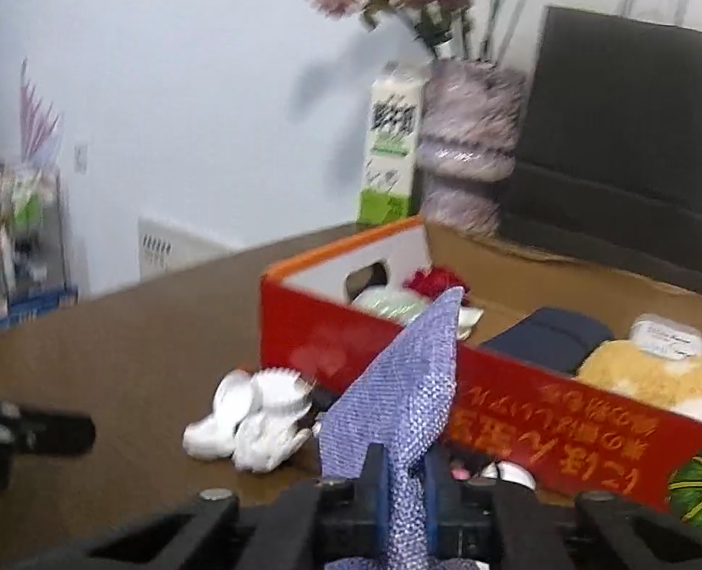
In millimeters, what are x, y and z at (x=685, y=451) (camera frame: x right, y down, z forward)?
(156, 76, 207)

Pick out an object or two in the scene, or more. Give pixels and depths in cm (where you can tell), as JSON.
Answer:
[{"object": "wire shelf rack", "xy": [1, 236]}, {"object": "red box", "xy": [548, 423], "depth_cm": 24.4}]

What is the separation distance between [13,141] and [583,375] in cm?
236.0

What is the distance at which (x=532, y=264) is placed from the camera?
1.499 feet

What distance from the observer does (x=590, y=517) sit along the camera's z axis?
0.074 metres

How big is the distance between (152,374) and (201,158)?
2.875ft

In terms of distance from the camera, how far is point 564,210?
22.48 inches

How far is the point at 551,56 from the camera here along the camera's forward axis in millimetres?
542

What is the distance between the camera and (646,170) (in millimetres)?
504

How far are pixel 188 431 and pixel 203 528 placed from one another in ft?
0.694

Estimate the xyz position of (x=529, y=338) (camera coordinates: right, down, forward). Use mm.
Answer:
(127, 37, 365)

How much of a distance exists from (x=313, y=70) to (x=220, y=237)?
43.1 centimetres

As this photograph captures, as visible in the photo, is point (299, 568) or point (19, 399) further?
point (19, 399)

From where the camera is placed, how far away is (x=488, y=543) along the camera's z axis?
0.084 meters

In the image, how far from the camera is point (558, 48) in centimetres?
53.5

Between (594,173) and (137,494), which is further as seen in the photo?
(594,173)

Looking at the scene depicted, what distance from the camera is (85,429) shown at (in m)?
0.193

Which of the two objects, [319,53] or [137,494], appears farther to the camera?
[319,53]
